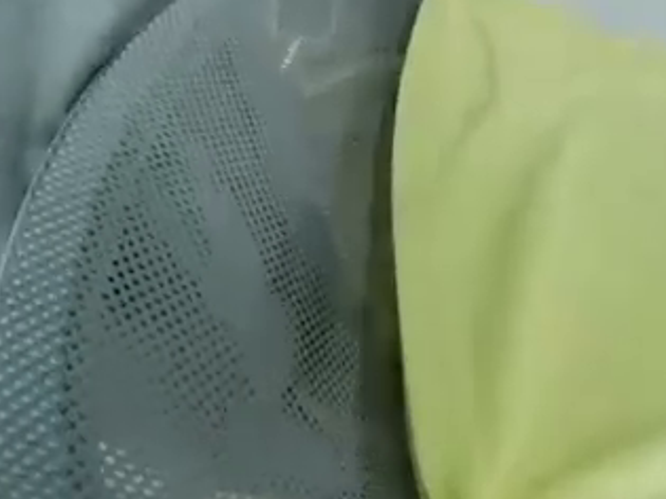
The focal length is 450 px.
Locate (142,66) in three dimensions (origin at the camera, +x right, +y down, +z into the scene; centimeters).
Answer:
(-8.3, -7.8, 16.6)

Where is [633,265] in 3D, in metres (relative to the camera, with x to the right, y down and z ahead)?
(0.153, 0.003, 0.195)

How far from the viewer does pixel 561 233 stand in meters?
0.19

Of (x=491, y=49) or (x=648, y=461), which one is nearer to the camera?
(x=648, y=461)

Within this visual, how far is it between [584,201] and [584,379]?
0.10m

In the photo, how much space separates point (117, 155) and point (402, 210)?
4.60 inches

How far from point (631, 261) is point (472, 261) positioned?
9.7 centimetres

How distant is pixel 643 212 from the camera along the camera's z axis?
0.21m

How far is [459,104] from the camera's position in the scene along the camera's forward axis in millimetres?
234

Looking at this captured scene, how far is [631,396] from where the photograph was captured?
0.508 feet

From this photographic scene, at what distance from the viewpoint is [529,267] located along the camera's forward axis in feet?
0.58

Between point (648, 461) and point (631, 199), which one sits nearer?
point (648, 461)

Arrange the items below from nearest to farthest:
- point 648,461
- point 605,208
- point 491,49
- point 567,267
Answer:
point 648,461
point 567,267
point 605,208
point 491,49

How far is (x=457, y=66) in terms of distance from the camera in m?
0.25

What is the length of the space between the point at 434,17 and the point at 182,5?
158 millimetres

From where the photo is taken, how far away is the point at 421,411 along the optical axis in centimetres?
13.5

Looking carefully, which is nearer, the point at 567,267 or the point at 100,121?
the point at 100,121

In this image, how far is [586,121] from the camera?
0.25m

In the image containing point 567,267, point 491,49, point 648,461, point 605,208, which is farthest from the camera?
point 491,49

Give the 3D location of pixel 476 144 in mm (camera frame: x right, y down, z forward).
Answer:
(71, -56, 220)

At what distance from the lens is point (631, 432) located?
0.14 metres

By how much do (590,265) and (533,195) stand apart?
4.5cm

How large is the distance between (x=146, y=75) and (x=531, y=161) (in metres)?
0.19
